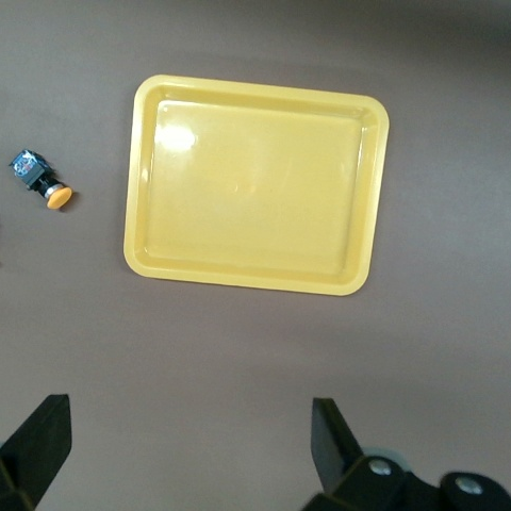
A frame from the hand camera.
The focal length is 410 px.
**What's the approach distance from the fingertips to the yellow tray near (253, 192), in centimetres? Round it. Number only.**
42

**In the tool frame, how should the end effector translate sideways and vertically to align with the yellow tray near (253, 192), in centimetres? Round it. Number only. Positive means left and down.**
-6, -10

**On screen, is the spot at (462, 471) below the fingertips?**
yes

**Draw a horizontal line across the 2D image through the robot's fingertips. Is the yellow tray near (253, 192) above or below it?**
above

